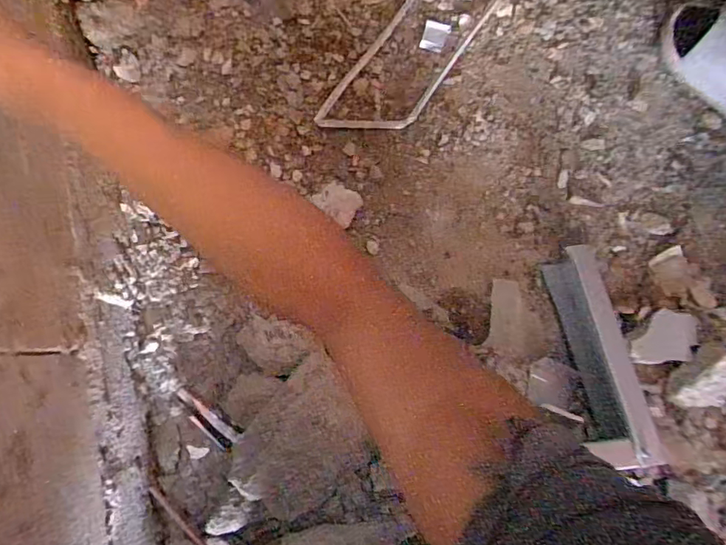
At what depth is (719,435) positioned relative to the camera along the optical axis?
2.172 ft

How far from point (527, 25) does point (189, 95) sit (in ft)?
1.794

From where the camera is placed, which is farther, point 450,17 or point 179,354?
point 450,17

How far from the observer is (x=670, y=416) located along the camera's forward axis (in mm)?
675

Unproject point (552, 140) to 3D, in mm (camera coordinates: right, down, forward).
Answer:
(294, -204, 759)

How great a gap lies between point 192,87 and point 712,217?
85.5 cm

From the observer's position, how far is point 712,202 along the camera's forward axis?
30.46 inches

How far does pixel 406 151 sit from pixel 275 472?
1.630 feet

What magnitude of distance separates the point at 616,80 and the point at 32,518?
3.051 ft

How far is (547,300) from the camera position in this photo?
2.353 feet

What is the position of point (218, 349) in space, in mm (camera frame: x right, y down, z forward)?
(-209, 111, 707)

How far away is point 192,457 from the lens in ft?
2.180

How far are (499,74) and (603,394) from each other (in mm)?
507

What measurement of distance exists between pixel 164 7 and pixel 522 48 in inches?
22.54

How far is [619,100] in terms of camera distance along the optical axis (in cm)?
77.6

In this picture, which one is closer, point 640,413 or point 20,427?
point 20,427

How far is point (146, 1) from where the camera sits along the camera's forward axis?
29.64 inches

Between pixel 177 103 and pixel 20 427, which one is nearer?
pixel 20 427

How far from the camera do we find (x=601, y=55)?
0.773 metres

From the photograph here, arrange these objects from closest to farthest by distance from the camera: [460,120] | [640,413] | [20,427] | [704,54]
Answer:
[20,427]
[640,413]
[460,120]
[704,54]

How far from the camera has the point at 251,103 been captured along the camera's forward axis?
2.517 ft

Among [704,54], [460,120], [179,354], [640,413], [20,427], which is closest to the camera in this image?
[20,427]

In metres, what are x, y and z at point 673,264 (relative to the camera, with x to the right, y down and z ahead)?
(0.449, -0.012, 0.710)
